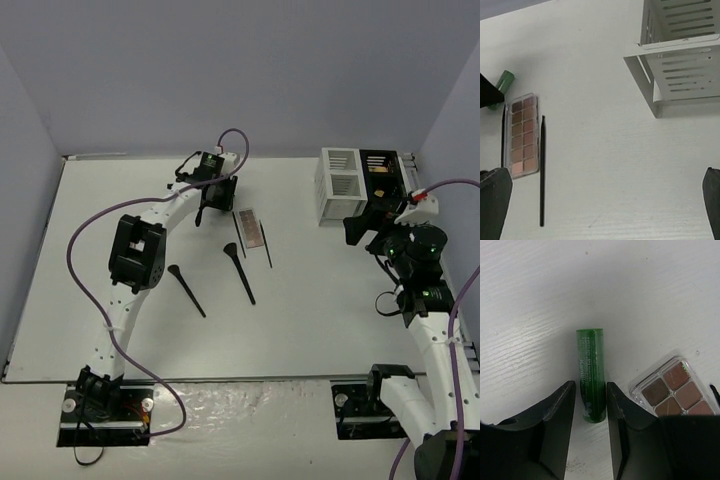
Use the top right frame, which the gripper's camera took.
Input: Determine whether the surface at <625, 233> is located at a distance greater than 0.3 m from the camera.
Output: Yes.
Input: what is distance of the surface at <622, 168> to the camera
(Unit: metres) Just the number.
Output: 0.40
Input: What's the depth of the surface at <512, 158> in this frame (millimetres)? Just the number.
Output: 478
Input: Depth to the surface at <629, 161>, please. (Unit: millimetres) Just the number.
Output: 404
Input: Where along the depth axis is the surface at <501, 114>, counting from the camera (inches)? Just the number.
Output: 21
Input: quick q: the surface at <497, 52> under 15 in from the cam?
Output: No.
